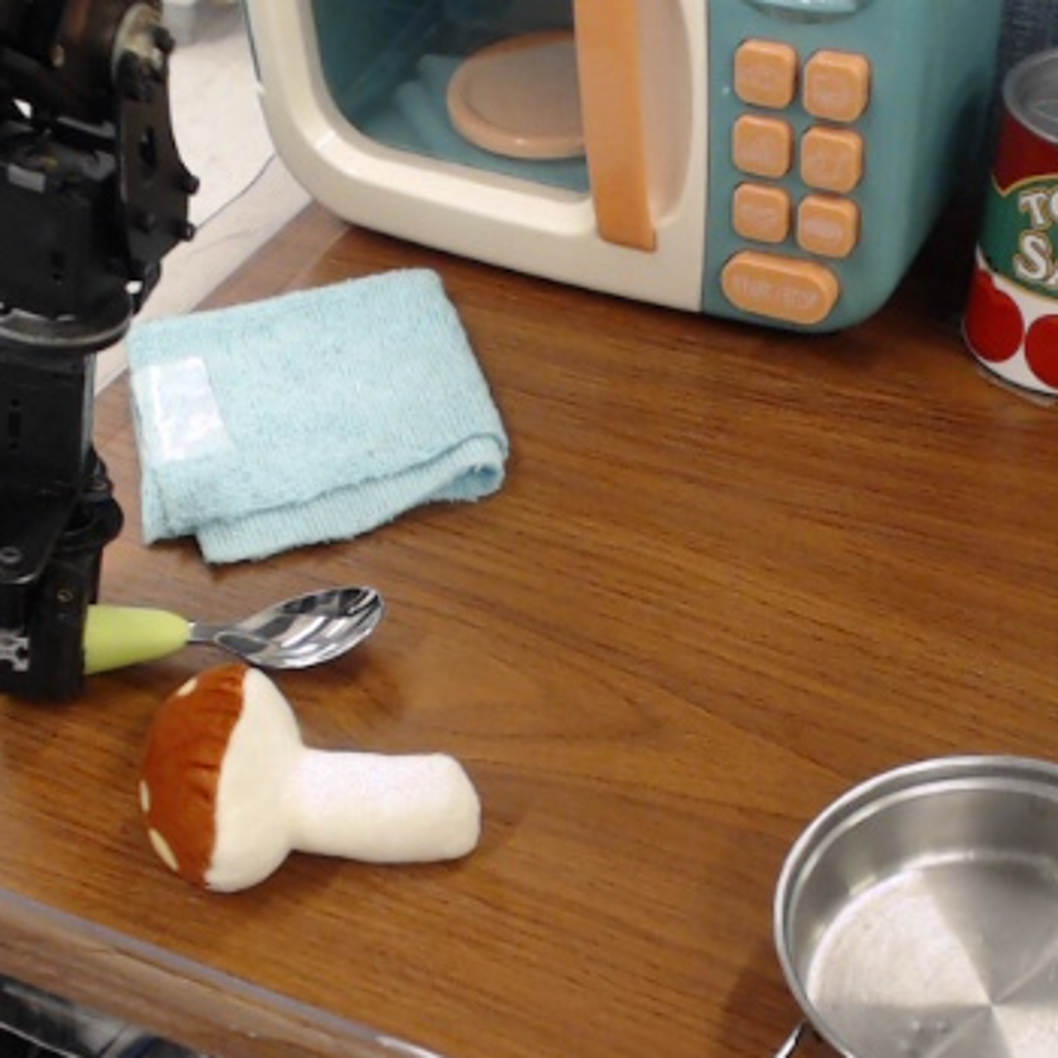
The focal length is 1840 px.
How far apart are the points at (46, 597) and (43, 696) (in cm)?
4.0
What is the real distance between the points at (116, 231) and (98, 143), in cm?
2.0
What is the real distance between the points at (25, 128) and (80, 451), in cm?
7.4
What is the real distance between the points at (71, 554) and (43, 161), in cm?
9.5
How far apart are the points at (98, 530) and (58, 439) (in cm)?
5.3
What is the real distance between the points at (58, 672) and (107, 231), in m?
0.114
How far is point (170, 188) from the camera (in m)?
0.428
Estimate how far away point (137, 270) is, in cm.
42.4
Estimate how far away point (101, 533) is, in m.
0.490
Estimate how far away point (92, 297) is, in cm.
42.1
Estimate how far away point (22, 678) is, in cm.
47.5
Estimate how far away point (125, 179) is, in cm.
40.1
